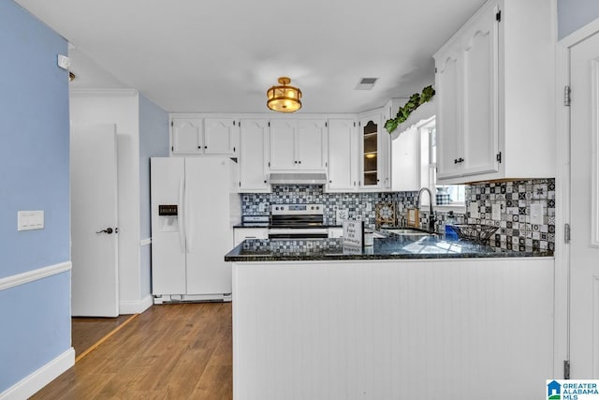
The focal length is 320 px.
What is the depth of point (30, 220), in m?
1.98
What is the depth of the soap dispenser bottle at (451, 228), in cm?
255.7
